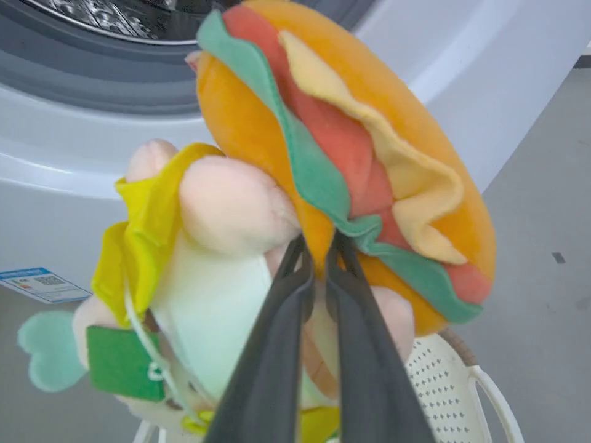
Pick the farther one: the plush toy seen at <335, 142> or the spot at <512, 210>. Answer: The spot at <512, 210>
0.05 m — is the spot at <411, 189> closer than that to the camera? Return a boolean. Answer: False
Checking: how far is the spot at <411, 189> from the spot at <512, 210>? [metres] Answer: Approximately 0.579 m
What's the camera's distance to the spot at <25, 123>? [metres] Answer: Approximately 0.236 m
What's the z-distance of the spot at <100, 103> from the camera? [metres] Answer: Approximately 0.227 m
If you measured from the camera, would the spot at <522, 24> or the spot at <100, 53> be closer? Answer: The spot at <522, 24>
How long would a straight line from the spot at <522, 24> to the plush toy seen at <335, 142> be? [metres] Answer: Approximately 0.197 m
